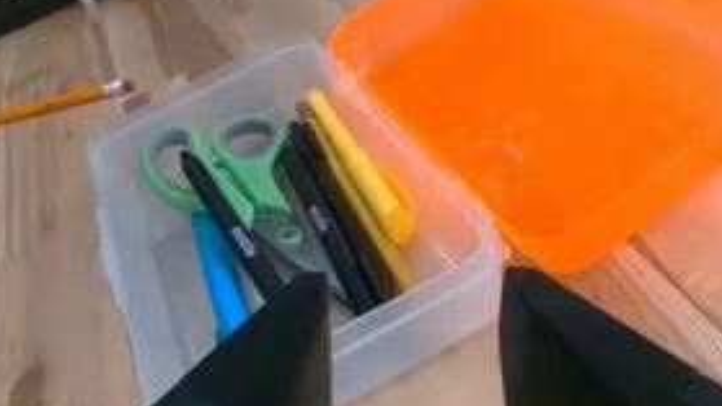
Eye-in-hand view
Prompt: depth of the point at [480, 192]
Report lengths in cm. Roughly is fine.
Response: 35

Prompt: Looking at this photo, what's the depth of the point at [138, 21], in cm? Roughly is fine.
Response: 62

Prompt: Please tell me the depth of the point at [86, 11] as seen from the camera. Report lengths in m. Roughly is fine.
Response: 0.68

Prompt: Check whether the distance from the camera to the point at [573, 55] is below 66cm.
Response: yes

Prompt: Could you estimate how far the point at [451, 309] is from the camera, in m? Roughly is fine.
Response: 0.28

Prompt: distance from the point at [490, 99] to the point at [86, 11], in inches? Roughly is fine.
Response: 16

